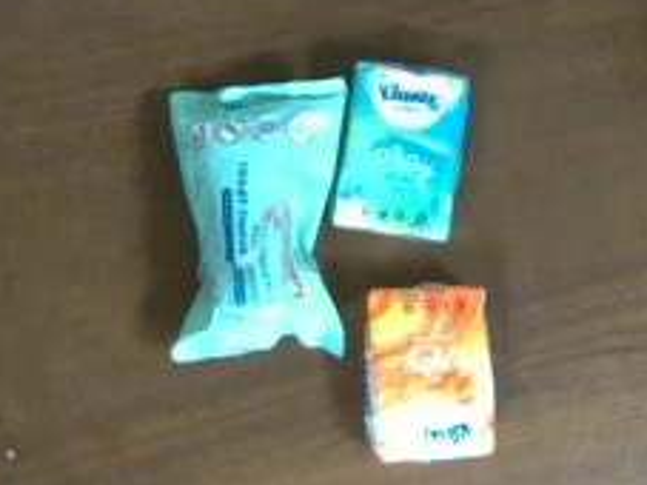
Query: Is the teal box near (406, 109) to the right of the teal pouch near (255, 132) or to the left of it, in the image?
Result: right
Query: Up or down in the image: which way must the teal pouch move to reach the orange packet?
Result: down
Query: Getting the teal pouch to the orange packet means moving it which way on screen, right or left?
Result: right
